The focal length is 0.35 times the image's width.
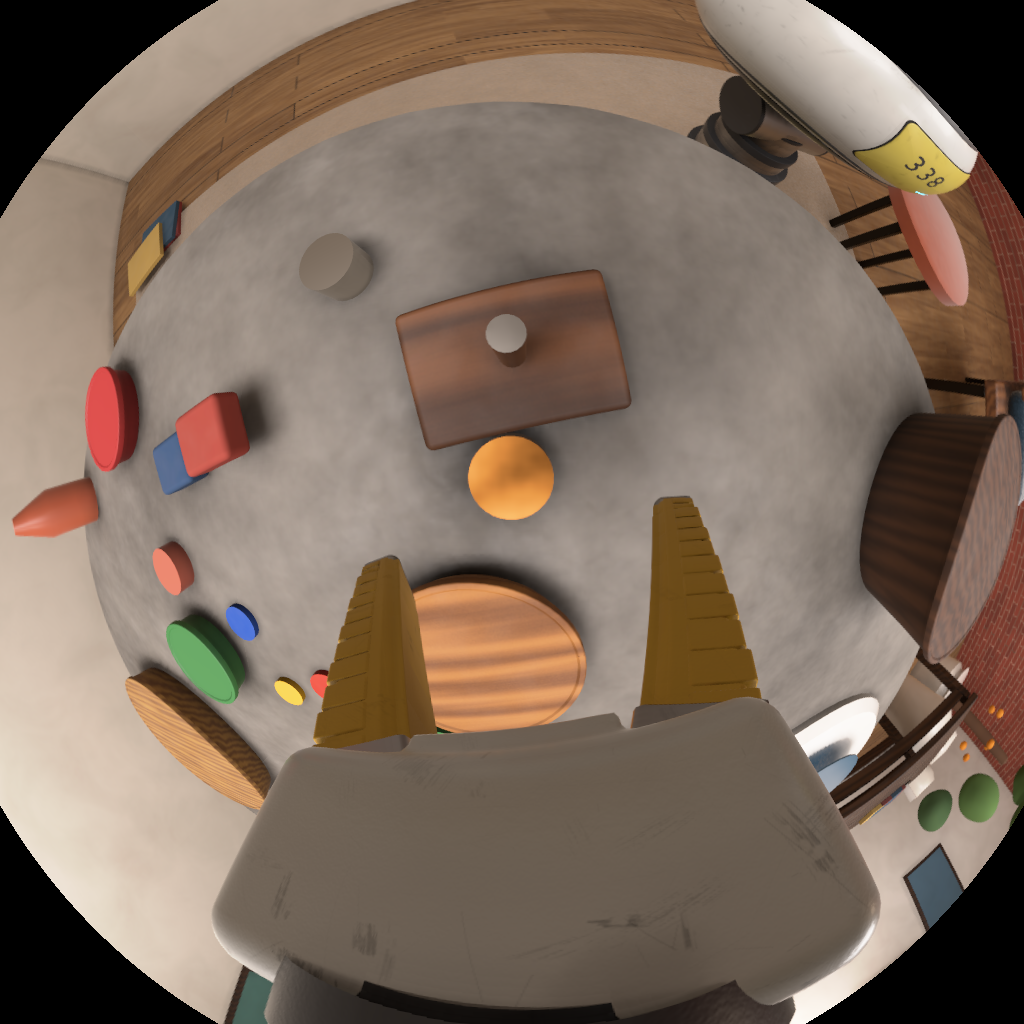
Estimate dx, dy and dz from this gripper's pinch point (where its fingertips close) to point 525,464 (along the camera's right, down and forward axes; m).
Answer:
(0.001, -0.049, 0.052)

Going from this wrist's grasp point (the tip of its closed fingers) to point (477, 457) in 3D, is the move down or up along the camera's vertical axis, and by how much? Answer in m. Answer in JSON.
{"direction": "up", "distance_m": 0.054}

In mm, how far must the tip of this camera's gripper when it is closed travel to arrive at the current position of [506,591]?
78

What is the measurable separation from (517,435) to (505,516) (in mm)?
53

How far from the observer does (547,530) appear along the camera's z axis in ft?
0.83

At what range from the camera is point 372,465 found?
0.24 meters

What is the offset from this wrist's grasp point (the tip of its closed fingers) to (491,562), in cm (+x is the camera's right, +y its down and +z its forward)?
(-2.3, 1.8, 9.6)

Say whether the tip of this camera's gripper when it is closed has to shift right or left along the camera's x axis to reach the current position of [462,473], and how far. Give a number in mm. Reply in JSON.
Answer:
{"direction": "left", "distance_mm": 42}

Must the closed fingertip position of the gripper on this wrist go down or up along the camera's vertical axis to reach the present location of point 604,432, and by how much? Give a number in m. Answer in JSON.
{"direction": "up", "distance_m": 0.074}

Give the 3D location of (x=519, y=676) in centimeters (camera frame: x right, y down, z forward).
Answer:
(0.6, 13.1, 26.3)

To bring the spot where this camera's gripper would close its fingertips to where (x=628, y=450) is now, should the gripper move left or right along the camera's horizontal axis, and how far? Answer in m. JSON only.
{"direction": "right", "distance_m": 0.072}

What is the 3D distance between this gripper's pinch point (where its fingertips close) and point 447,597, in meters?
0.10

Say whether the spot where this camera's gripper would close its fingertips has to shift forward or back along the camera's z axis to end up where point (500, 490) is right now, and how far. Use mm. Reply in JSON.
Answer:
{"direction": "forward", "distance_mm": 58}

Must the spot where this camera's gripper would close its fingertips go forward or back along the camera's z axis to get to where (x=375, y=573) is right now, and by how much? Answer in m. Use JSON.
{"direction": "back", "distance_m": 0.022}

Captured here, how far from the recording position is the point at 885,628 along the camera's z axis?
11.18 inches

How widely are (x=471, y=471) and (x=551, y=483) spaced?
5.1cm

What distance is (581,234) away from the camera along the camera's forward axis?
187 mm

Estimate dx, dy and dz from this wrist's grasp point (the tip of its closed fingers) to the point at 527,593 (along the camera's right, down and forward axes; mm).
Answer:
(3, 36, 72)

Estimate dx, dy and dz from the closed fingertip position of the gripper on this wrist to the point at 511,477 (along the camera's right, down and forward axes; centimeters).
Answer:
(-0.8, -4.2, 5.5)

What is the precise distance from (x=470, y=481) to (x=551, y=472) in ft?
0.17
